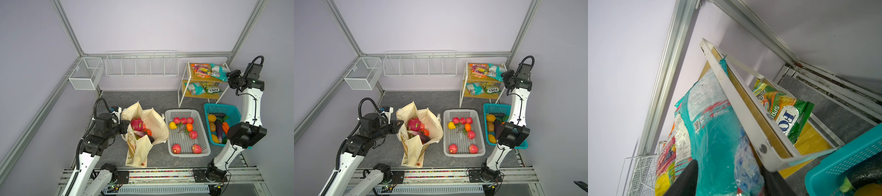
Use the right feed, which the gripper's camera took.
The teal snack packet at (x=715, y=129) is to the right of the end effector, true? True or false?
false
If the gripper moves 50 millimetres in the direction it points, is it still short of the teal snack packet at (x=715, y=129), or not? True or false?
false
